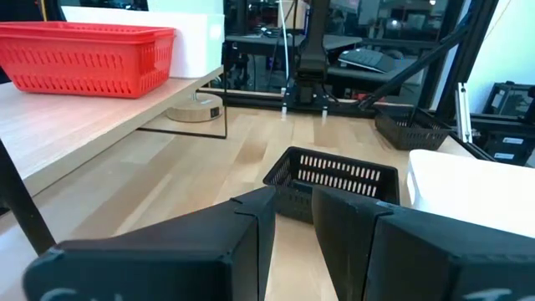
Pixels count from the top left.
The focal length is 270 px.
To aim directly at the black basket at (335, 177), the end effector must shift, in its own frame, down.
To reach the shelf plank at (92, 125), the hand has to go left.
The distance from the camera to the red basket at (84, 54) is 0.268 metres.
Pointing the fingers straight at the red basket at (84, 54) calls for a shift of 0.197 metres to the left and 0.056 metres up.
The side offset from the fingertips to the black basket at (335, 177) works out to 0.097 metres to the right.
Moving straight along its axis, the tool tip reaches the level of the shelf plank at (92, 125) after 0.124 metres.
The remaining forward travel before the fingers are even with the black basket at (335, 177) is 0.308 metres.
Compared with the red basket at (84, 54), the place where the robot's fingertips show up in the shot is lower.
